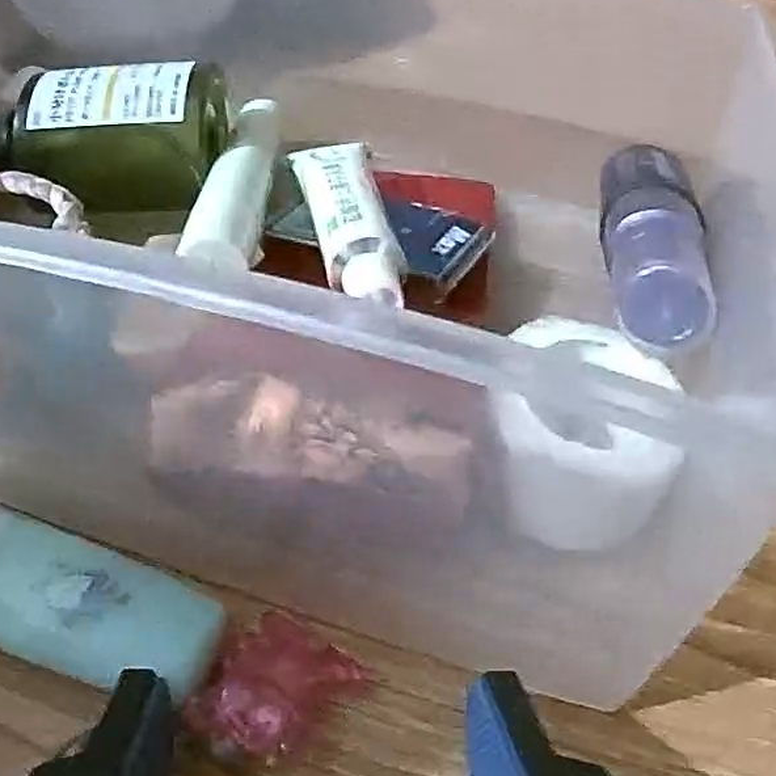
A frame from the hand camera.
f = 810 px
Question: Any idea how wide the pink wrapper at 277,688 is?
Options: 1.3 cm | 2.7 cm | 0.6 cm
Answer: 2.7 cm

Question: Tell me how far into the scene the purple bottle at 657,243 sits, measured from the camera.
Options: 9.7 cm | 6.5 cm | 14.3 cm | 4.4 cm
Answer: 14.3 cm

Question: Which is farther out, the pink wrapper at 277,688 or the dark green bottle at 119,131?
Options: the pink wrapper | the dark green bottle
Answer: the dark green bottle

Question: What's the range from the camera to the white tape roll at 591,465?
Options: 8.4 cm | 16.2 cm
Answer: 8.4 cm

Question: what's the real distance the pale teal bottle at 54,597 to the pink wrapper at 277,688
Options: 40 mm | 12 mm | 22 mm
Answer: 40 mm

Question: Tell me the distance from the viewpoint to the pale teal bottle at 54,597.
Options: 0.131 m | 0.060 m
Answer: 0.131 m

